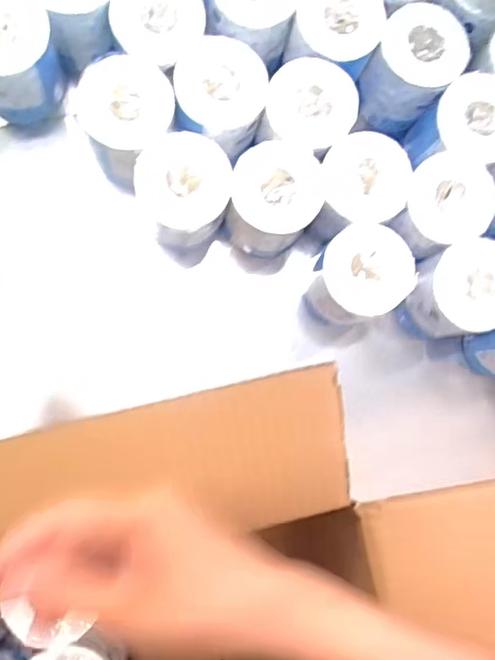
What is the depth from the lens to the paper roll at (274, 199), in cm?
63.6
